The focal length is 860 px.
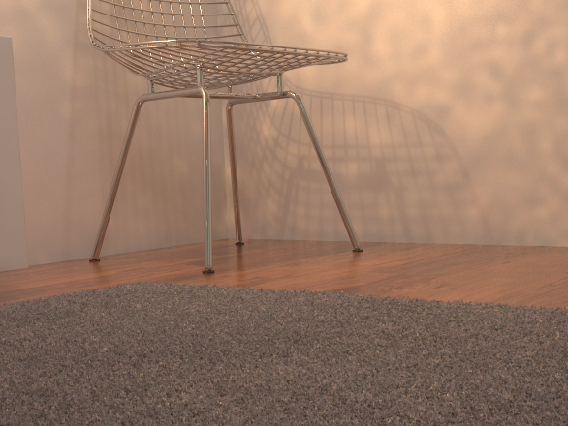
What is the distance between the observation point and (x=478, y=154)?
208cm

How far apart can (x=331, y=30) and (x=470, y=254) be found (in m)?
0.78

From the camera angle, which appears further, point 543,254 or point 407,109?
point 407,109

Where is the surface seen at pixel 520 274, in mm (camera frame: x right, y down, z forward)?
(427, 111, 1517)

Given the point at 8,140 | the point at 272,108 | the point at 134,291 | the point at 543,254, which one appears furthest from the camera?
the point at 272,108

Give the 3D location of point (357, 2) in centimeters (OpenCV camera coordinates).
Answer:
(19, -55, 226)

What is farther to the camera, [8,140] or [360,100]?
[360,100]

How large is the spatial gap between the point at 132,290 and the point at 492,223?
1.03 m

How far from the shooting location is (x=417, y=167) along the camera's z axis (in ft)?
7.16

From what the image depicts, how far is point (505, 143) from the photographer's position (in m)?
2.03

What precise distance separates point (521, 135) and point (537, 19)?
27 centimetres

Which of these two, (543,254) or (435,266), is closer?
(435,266)

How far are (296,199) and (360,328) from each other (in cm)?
147

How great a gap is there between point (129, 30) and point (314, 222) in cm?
71

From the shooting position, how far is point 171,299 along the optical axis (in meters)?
1.25

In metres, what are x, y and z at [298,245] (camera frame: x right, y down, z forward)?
(0.04, 0.09, 2.27)

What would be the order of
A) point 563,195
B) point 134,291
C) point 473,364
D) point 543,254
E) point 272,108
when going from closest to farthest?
point 473,364 → point 134,291 → point 543,254 → point 563,195 → point 272,108

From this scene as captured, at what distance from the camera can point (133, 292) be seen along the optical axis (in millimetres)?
1349

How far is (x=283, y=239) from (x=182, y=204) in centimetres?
30

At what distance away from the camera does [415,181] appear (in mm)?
2188

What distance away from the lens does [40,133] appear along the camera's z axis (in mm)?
2059

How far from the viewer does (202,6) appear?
250 cm

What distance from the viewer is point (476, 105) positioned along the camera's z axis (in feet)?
6.80
